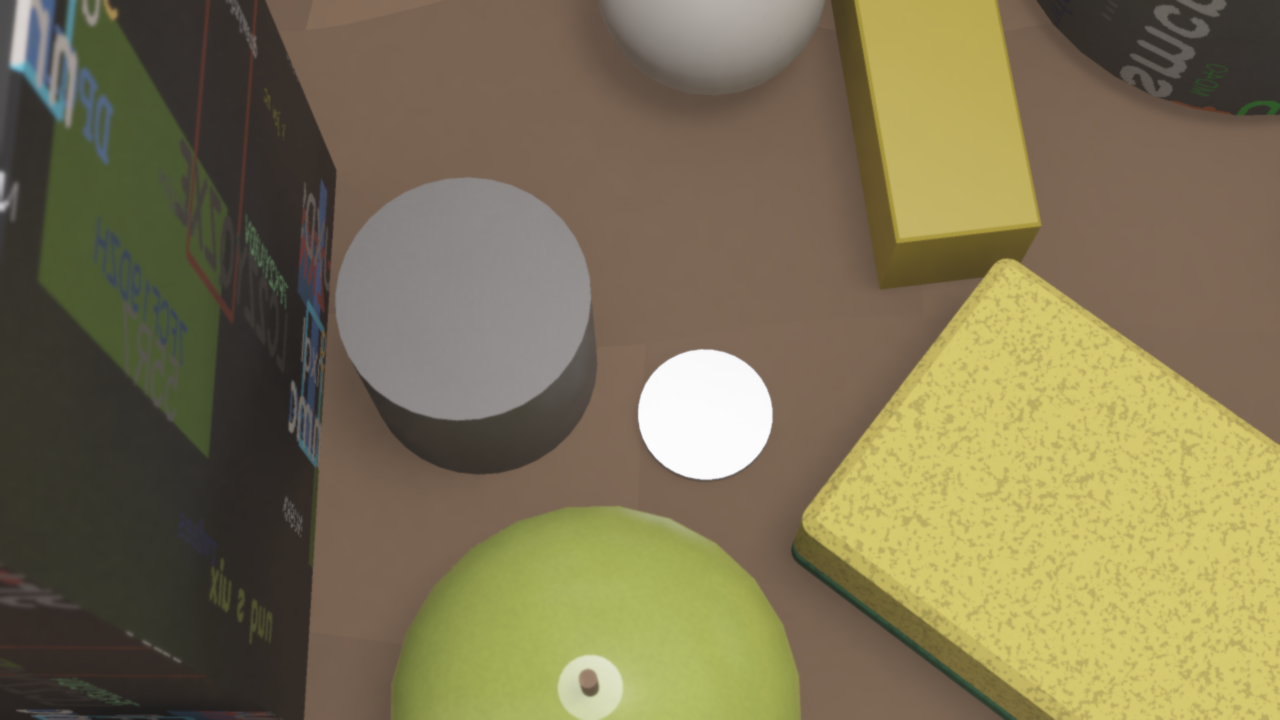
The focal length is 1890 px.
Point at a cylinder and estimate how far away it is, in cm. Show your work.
Location: (470, 324)
Edge pixels: (341, 338), (592, 314)
Size in the image = sqrt((592 - 341)^2 + (338 - 314)^2) = 252 px
Physical size ≈ 3.9 cm
Depth = focal length * physical size / size in the image = 1890 * 3.9 / 252 = 29.2 cm
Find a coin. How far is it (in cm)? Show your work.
Location: (705, 415)
Edge pixels: (638, 415), (772, 415)
Size in the image = 772 - 638 = 134 px
Physical size ≈ 2.3 cm
Depth = focal length * physical size / size in the image = 1890 * 2.3 / 134 = 32.4 cm
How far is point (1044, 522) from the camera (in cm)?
28.8
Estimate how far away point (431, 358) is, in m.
0.287
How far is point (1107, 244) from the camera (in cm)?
33.0
